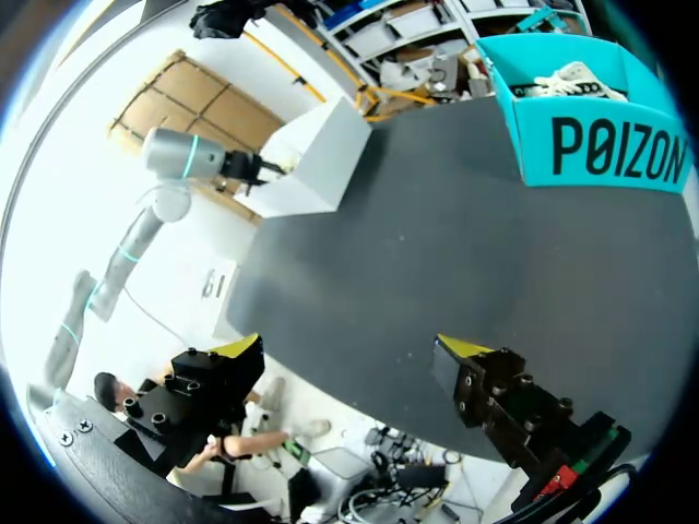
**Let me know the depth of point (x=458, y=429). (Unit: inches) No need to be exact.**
8

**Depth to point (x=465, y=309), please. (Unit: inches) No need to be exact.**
11

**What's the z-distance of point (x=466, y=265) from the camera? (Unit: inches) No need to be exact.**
11

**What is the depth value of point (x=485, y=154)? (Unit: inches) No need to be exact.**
13

